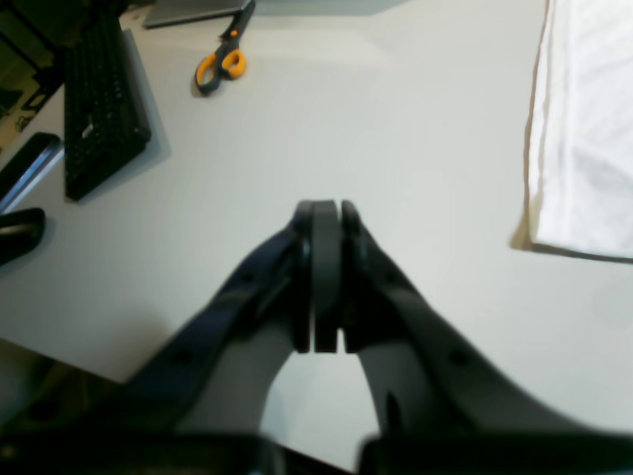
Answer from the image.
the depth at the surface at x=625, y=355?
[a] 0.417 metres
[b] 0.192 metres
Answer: b
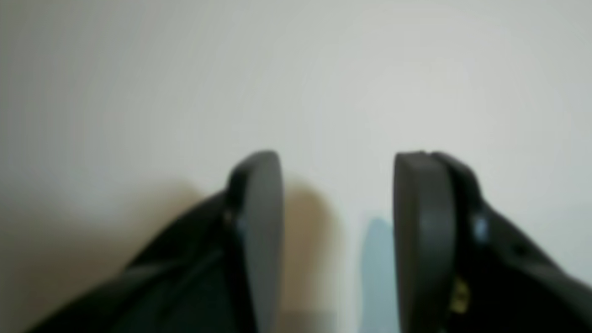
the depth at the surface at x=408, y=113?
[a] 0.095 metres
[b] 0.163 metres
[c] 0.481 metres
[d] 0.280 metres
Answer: b
